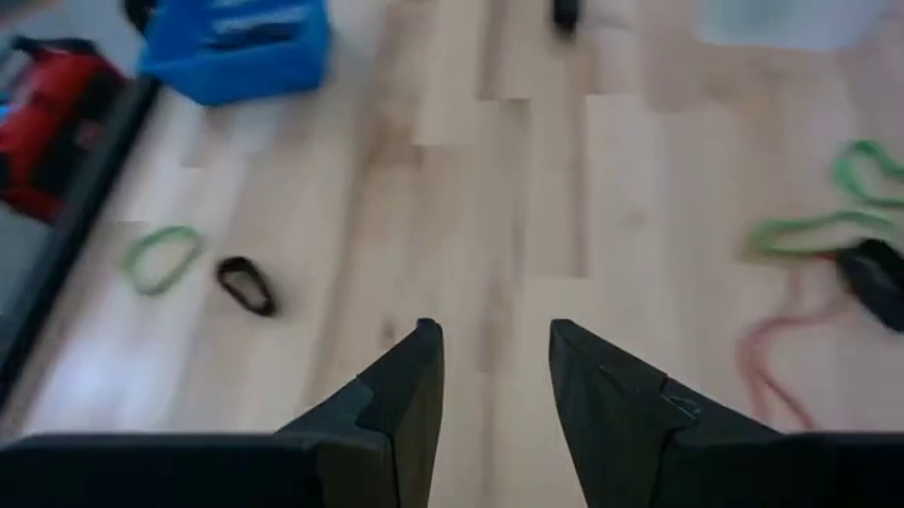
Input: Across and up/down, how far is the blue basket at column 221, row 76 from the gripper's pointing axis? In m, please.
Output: 0.212 left and 0.069 up
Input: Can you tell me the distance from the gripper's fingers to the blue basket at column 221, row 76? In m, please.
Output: 0.390
